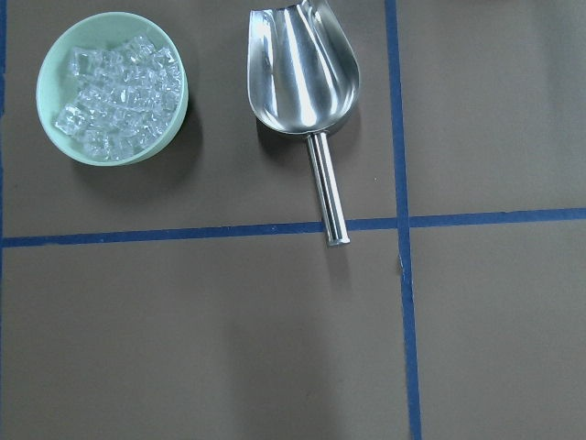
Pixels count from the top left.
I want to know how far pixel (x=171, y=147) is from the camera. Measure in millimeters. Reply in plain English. The camera is separated from pixel (x=171, y=147) by 412 millimeters.
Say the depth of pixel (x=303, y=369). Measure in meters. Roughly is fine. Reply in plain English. The depth of pixel (x=303, y=369) is 0.38 meters.
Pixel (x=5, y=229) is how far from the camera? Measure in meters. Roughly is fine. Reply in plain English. Pixel (x=5, y=229) appears at a camera distance of 0.43 meters.
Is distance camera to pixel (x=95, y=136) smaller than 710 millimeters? Yes
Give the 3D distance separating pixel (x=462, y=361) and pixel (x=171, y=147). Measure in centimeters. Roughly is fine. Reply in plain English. Measured point to point, pixel (x=462, y=361) and pixel (x=171, y=147) are 33 centimeters apart.
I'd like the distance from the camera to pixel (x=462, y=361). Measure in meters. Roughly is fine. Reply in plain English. The range from the camera to pixel (x=462, y=361) is 0.37 meters.
